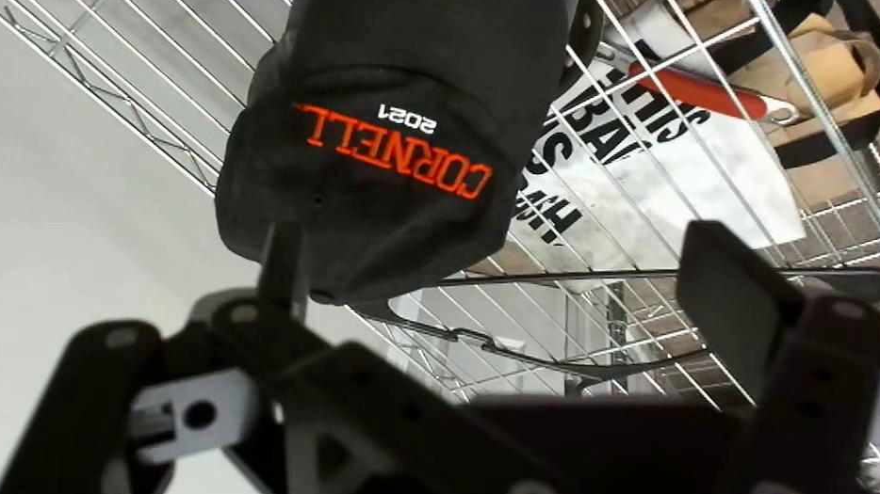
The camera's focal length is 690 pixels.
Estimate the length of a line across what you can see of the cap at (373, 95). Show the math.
True size ≈ 17.5 cm
Edge pixels: (264, 55), (530, 153)
Size in pixels = √((530 − 264)² + (153 − 55)²) = 283 px
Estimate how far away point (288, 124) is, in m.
0.383
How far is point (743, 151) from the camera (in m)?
0.742
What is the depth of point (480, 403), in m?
0.096
